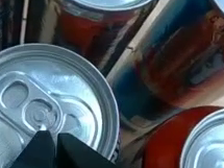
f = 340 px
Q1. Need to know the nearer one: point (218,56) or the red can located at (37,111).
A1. The red can located at (37,111)

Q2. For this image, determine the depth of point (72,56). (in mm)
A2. ~127mm

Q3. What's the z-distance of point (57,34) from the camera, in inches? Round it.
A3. ~6in

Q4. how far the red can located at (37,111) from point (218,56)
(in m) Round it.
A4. ~0.08m

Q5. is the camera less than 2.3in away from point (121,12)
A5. No

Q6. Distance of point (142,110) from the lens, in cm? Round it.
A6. ~21cm

